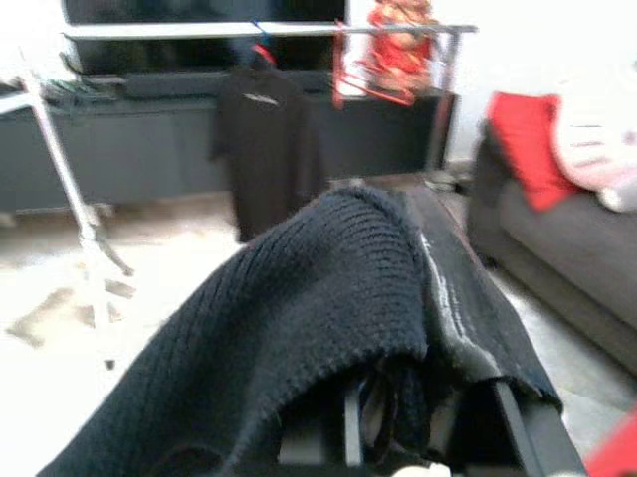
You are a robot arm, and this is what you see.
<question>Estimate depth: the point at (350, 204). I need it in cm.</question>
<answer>6.4 cm.</answer>
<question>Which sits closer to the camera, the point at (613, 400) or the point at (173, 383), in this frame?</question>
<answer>The point at (173, 383).</answer>
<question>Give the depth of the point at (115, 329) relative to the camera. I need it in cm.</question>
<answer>111.3 cm.</answer>
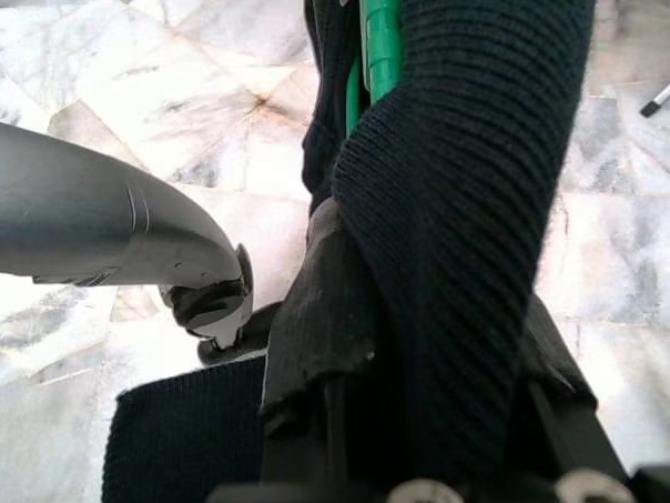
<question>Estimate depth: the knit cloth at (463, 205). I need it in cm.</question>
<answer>8.0 cm.</answer>
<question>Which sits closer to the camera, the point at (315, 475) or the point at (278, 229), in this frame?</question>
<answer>The point at (315, 475).</answer>
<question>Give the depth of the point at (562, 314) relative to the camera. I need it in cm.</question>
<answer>78.2 cm.</answer>
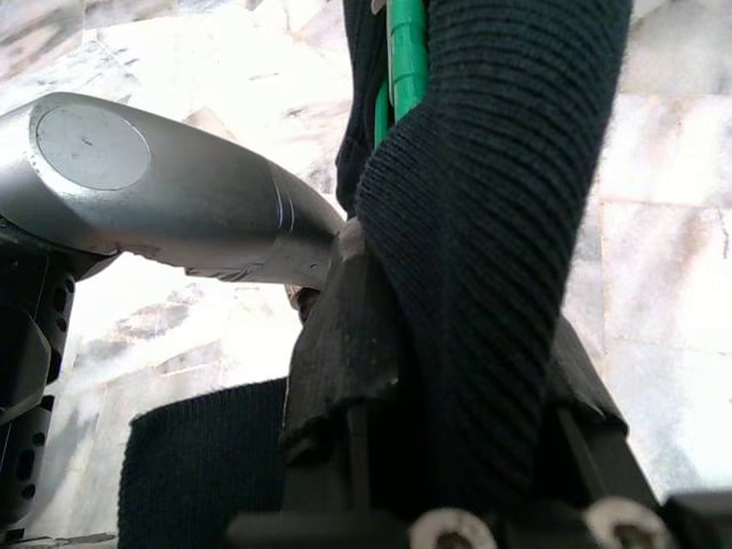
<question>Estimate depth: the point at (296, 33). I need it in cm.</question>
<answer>118.0 cm.</answer>
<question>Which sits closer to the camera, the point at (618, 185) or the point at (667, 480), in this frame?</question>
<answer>The point at (667, 480).</answer>
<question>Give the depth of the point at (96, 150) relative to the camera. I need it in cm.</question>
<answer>22.4 cm.</answer>
